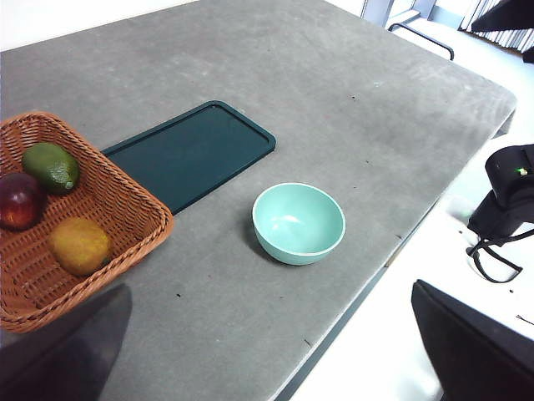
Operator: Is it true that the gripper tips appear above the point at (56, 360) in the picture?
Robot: yes
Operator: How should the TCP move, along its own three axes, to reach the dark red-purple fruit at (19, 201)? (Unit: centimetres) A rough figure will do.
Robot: 29 centimeters to the left, 8 centimeters down, 30 centimeters forward
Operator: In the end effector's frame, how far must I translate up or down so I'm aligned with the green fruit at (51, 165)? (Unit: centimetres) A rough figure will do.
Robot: 5 centimeters down
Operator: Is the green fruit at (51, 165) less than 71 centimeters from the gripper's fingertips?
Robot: yes
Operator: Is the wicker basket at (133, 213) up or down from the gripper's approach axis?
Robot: down
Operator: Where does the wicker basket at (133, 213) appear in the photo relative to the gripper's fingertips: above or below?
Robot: above
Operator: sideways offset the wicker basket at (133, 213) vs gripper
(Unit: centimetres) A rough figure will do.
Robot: 17 centimeters to the left
